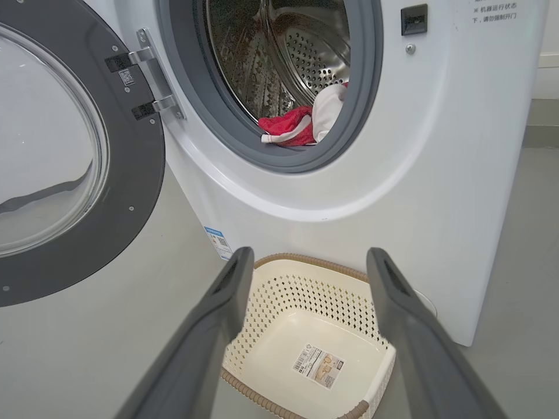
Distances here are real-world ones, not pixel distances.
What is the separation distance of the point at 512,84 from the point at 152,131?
0.492 meters

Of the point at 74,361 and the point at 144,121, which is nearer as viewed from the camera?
the point at 144,121

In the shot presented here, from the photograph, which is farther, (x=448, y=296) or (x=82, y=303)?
(x=82, y=303)

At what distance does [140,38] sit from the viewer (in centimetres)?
45.7

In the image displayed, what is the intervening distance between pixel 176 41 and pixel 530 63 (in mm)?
438

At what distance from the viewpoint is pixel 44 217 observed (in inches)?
17.55

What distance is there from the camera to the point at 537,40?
18.4 centimetres

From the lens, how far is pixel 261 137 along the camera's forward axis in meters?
0.495

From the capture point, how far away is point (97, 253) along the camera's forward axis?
0.504 metres

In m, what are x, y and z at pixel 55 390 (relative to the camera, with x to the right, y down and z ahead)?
(-0.465, 0.375, 0.605)

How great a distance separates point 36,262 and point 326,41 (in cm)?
67.7

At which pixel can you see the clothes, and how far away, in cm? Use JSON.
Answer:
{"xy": [289, 124], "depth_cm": 48.4}

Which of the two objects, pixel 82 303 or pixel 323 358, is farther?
pixel 82 303

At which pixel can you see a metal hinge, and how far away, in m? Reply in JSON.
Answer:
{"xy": [152, 81], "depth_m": 0.480}

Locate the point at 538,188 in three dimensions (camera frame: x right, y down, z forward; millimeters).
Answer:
(650, -53, 662)

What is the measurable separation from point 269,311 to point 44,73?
20.19 inches

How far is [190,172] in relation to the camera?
592 millimetres

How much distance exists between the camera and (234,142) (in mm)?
489

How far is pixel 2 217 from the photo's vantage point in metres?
0.415
